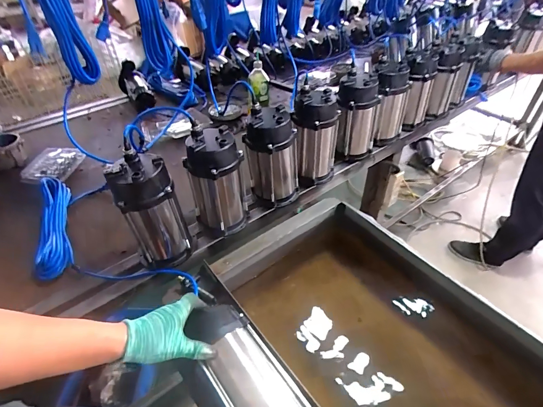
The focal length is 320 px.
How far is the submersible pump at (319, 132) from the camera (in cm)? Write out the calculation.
Edges: (319, 88), (307, 186)
Actual size ≈ 29.1 cm
Size in pixels = √((319 - 307)² + (186 - 88)²) = 99 px
Distance from the camera = focal length × actual size / size in pixels = 320 × 29.1 / 99 = 94.1 cm
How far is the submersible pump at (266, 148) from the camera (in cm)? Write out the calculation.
Edges: (270, 107), (274, 207)
Actual size ≈ 27.2 cm
Size in pixels = √((274 - 270)² + (207 - 107)²) = 100 px
Distance from the camera = focal length × actual size / size in pixels = 320 × 27.2 / 100 = 87.0 cm
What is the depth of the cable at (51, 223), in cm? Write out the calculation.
Edges: (59, 179), (51, 280)
Actual size ≈ 27.2 cm
Size in pixels = √((59 - 51)² + (280 - 179)²) = 101 px
Distance from the camera = focal length × actual size / size in pixels = 320 × 27.2 / 101 = 86.2 cm
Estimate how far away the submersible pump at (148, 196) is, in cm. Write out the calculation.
Edges: (123, 141), (178, 264)
Actual size ≈ 30.7 cm
Size in pixels = √((178 - 123)² + (264 - 141)²) = 135 px
Distance from the camera = focal length × actual size / size in pixels = 320 × 30.7 / 135 = 72.8 cm
